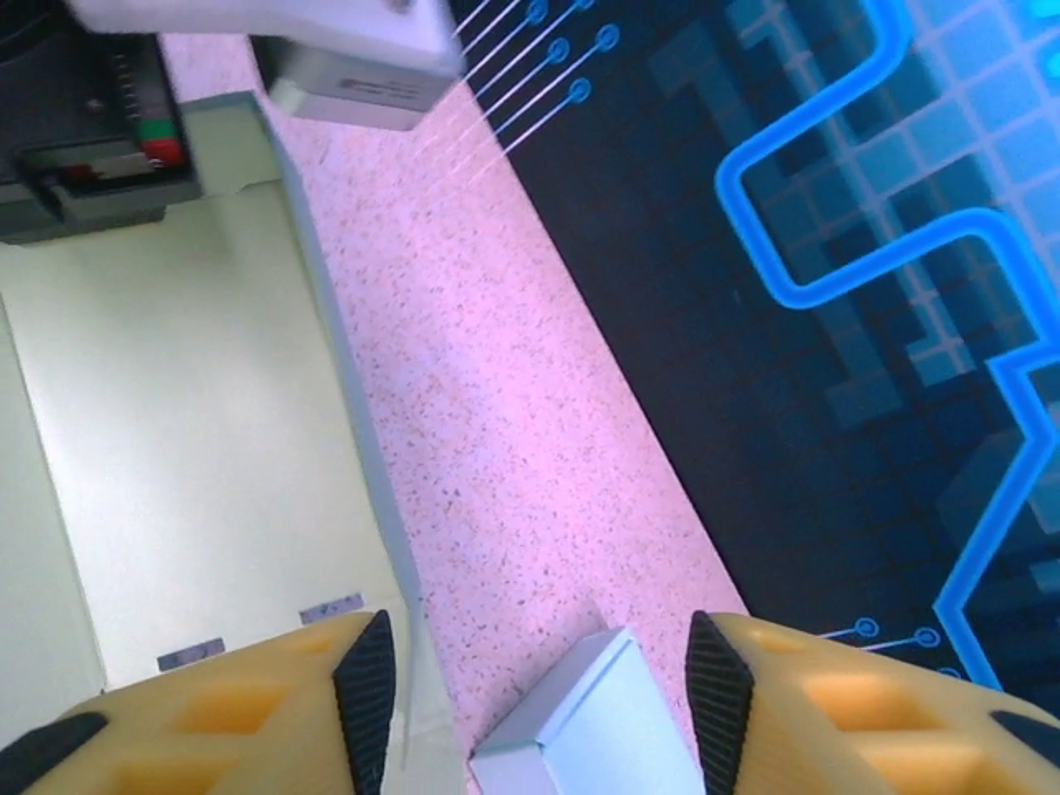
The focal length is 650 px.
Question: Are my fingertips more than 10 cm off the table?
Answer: Yes

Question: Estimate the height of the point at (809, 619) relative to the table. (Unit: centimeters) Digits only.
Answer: 4.6

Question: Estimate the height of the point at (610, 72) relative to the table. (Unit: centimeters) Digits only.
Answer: 11.3

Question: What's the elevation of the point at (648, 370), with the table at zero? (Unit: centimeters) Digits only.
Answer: 2.2

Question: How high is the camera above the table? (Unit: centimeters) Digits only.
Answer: 25.2

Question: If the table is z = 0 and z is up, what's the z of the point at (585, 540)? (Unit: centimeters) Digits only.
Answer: 0.0

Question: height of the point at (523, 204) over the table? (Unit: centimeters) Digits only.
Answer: 0.0

